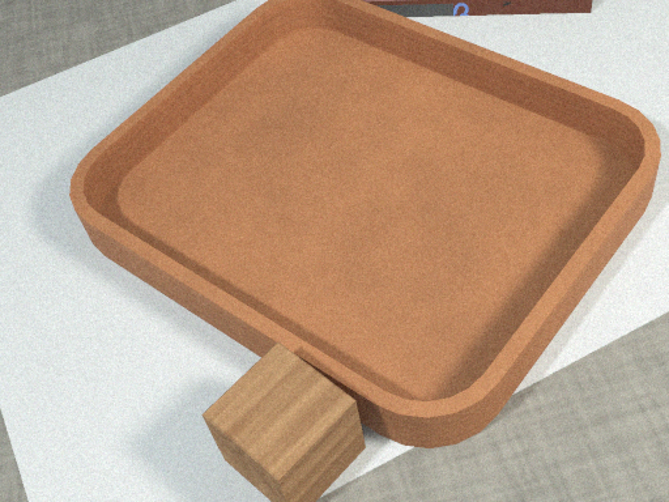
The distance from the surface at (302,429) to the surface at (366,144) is 16.2 cm.
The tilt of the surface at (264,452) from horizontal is 0 deg.
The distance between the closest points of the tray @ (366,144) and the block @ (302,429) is 0.4 cm.
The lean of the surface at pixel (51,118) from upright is 90 deg.
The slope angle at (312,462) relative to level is 90 deg.
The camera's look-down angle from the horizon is 52 deg.
